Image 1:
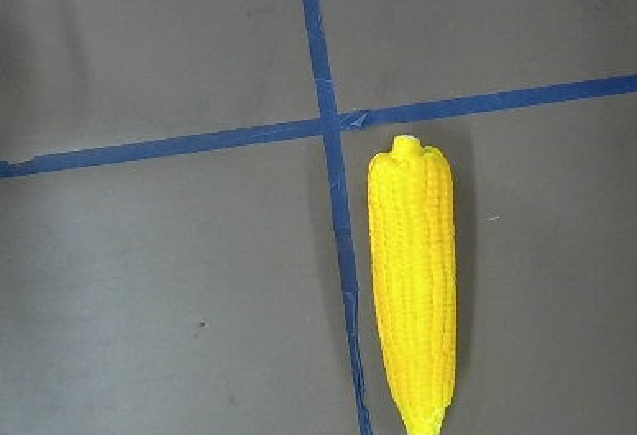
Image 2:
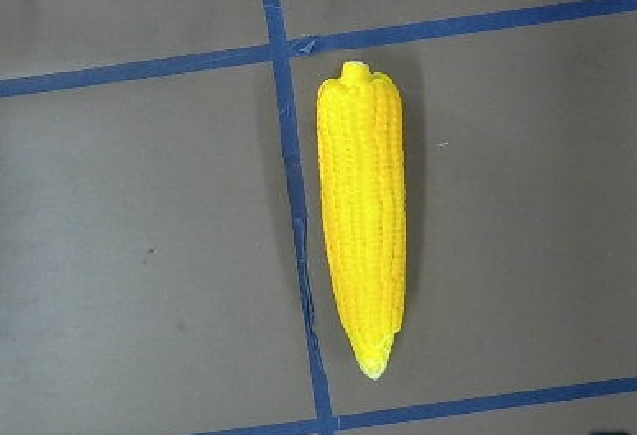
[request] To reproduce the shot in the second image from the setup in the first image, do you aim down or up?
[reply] Down.
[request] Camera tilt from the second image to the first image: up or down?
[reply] Up.
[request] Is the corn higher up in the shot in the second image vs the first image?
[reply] Yes.
